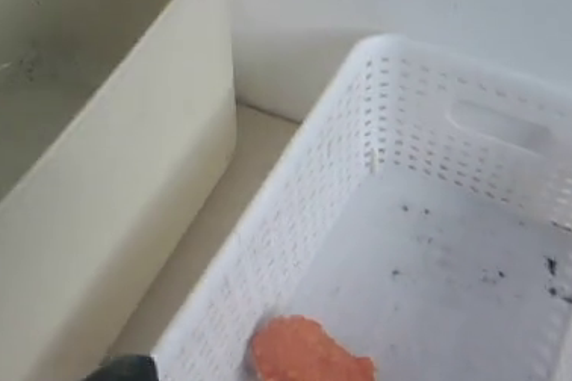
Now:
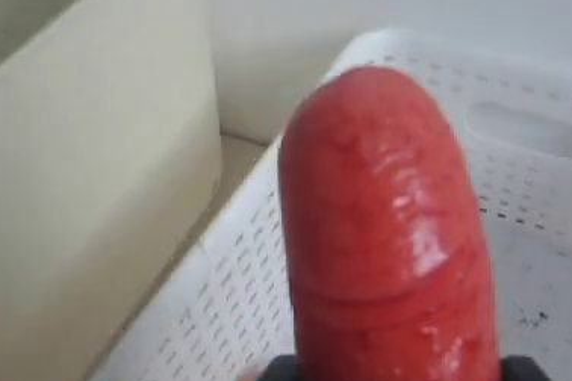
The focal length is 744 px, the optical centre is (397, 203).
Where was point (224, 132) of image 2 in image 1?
[238, 102]
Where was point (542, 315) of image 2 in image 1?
[500, 274]
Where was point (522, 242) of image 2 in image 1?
[489, 211]
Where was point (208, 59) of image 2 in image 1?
[229, 53]
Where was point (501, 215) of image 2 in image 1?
[474, 189]
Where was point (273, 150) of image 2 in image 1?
[291, 148]
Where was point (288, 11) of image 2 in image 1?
[298, 8]
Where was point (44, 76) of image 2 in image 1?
[120, 103]
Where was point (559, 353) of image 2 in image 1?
[513, 307]
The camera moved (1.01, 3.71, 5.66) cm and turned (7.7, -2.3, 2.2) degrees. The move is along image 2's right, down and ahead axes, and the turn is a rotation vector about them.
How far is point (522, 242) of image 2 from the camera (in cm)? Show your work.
Same point in image 1: (489, 211)
Lens distortion: small
Without the rotation = (489, 211) rotated by (-7.7, 2.3, -2.2) degrees = (523, 308)
Shift in y = 308 - 242 = 66 px
Pixels from centre = 308 - 203 = 105 px
Depth = (focal length · move down - pixels from centre · move ahead) / shift = (744 · 3.71 - 105 · 5.66) / 66 = (2760.24 - 594.3) / 66 = 2165.94 / 66 = 32.8 cm
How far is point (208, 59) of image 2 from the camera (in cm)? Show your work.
Same point in image 1: (229, 53)
Lens distortion: small
Without the rotation = (229, 53) rotated by (-7.7, 2.3, -2.2) degrees = (259, 161)
Shift in y = 161 - 59 = 102 px
Pixels from centre = 161 - 203 = -42 px
Depth = (focal length · move down - pixels from centre · move ahead) / shift = (744 · 3.71 - (-42) · 5.66) / 102 = (2760.24 - (-237.72)) / 102 = 2997.96 / 102 = 29.4 cm
